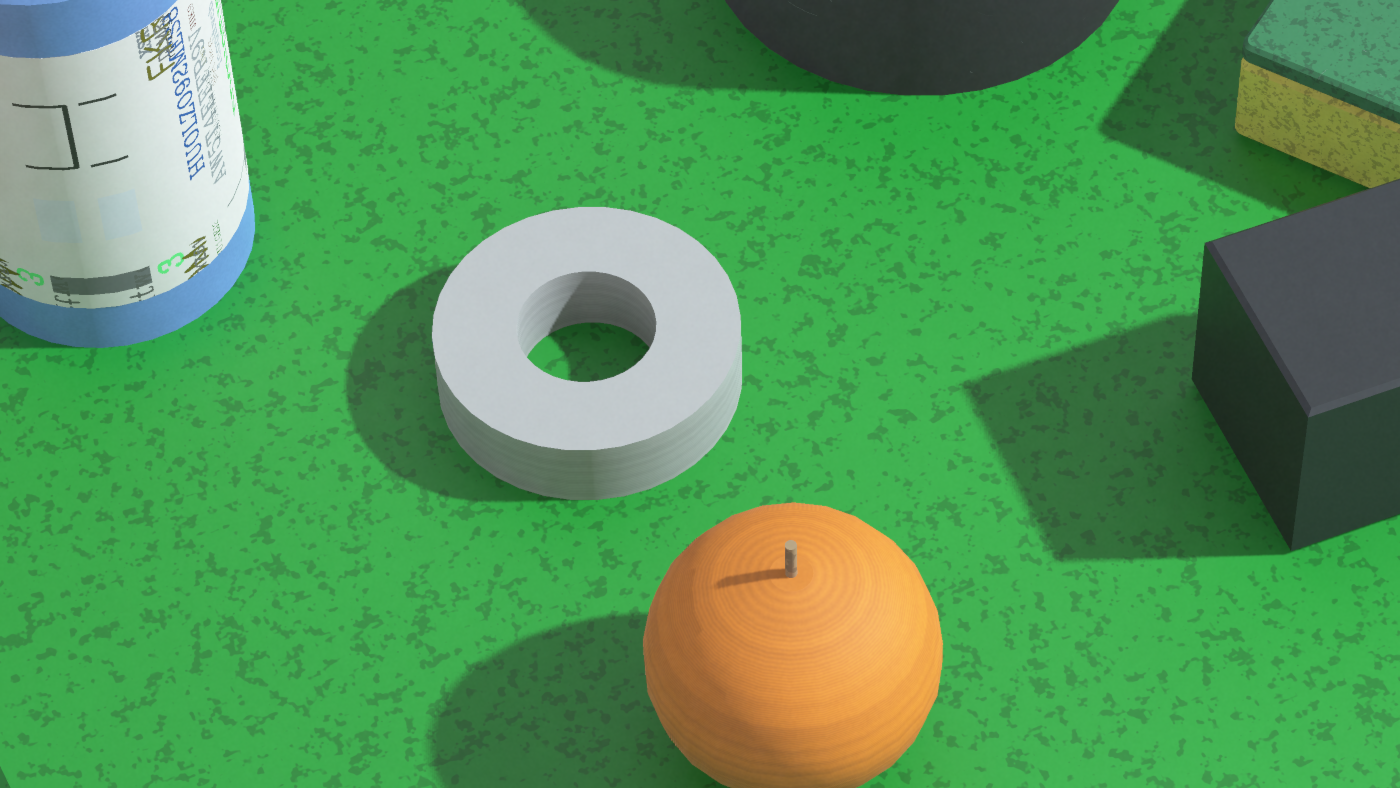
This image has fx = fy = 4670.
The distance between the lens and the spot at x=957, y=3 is 1.104 meters.
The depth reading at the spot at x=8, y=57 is 1.009 meters.
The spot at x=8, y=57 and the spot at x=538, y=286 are 0.138 meters apart.
